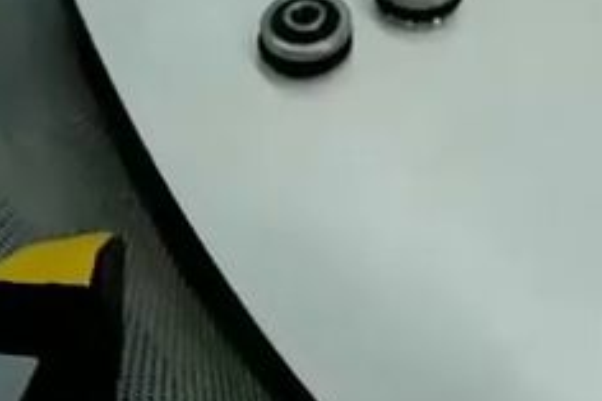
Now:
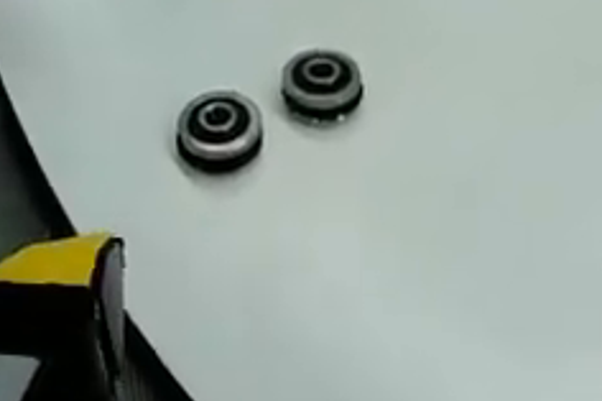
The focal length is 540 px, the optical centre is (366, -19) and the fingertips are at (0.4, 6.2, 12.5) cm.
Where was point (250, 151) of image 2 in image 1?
[339, 53]
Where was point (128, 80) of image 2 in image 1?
out of view
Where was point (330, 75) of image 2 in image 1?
out of view
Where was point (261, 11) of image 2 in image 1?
out of view
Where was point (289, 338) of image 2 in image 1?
[374, 263]
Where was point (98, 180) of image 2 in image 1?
[169, 90]
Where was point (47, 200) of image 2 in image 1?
[116, 113]
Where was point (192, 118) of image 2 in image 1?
[276, 17]
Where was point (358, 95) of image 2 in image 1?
out of view
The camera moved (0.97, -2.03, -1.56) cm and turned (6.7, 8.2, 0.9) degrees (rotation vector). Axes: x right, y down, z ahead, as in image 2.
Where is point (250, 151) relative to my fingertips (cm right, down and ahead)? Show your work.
In image 1: (339, 53)
Lens distortion: too large to triangulate
Depth ≈ 24.8 cm
Right of the camera ≈ -5.6 cm
Down from the camera ≈ 8.2 cm
Offset = (right, down, depth) - fingertips = (-5.6, 8.2, 24.8) - (0.4, 6.2, 12.5) = (-6.0, 2.0, 12.3) cm
Between the fingers? no
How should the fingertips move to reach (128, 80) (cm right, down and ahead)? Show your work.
In image 1: out of view, so can't triangulate
Depth ≈ 29.2 cm
Right of the camera ≈ -13.9 cm
Down from the camera ≈ 5.8 cm
Offset = (right, down, depth) - fingertips = (-13.9, 5.8, 29.2) - (0.4, 6.2, 12.5) = (-14.3, -0.4, 16.7) cm
Between the fingers? no
